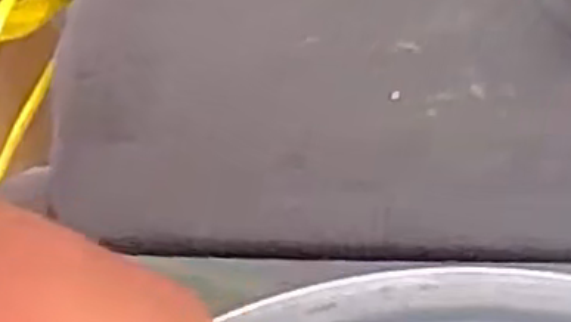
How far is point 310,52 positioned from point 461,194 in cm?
7.7

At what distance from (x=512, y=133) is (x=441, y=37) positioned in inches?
1.80

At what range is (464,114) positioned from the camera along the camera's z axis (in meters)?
0.364

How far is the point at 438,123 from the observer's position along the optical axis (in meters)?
0.362

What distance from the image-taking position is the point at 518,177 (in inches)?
13.73

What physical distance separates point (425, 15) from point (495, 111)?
0.046 metres

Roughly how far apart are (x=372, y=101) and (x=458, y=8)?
0.054 metres

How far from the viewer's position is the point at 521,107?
367 millimetres

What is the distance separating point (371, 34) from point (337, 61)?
1.8 cm

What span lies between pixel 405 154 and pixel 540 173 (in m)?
0.047

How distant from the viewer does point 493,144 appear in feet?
1.176

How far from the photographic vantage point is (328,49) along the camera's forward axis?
37.6 cm

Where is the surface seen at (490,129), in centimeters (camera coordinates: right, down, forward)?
(7.2, -1.1, 36.1)

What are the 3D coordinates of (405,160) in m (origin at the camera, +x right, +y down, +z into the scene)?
(0.041, 0.000, 0.352)

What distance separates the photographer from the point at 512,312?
0.266 meters

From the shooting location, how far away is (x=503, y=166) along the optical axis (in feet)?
1.154

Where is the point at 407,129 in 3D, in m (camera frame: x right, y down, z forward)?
(0.042, -0.011, 0.359)

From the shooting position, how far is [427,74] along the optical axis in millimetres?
372
